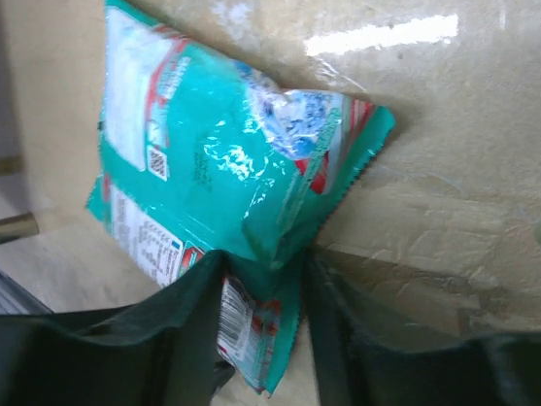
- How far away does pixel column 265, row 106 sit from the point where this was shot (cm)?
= 12.0
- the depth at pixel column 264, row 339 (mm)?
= 147
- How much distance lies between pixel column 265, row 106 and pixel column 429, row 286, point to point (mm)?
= 77
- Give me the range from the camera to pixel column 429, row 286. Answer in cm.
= 12.1
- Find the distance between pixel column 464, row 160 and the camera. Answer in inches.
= 4.1
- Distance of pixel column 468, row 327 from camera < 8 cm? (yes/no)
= no
